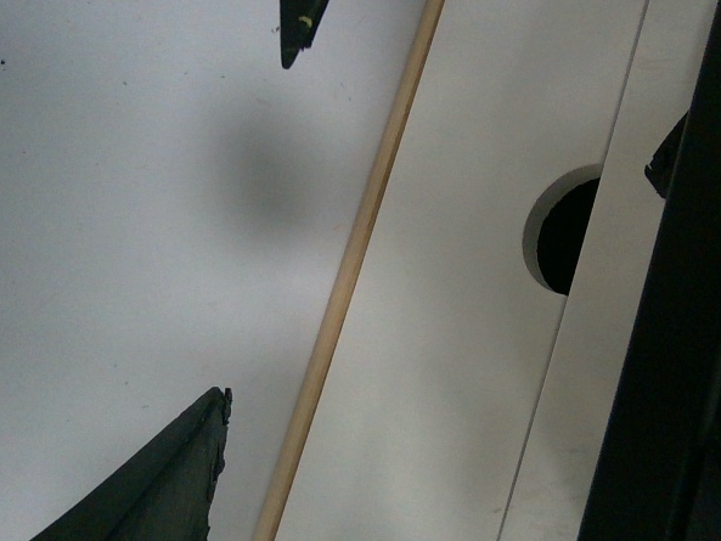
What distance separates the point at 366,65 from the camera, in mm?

Looks like 237 mm.

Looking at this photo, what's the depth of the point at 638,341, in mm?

84 mm or so.

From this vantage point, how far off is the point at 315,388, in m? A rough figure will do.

That's 0.23 m.

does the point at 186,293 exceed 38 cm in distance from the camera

no

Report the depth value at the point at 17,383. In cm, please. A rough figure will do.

The depth is 17 cm.

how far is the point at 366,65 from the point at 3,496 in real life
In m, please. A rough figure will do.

Just about 0.23 m.

